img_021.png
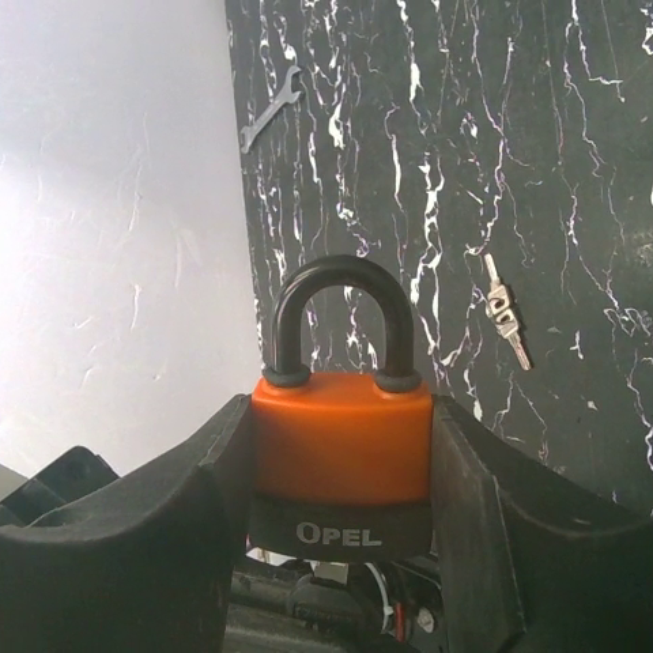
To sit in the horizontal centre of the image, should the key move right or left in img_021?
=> left
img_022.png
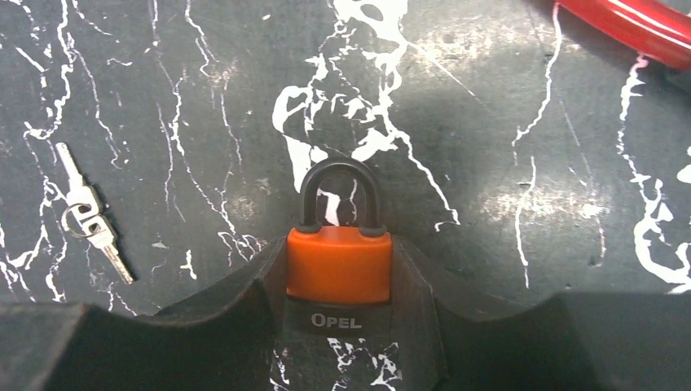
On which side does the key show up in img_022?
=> left
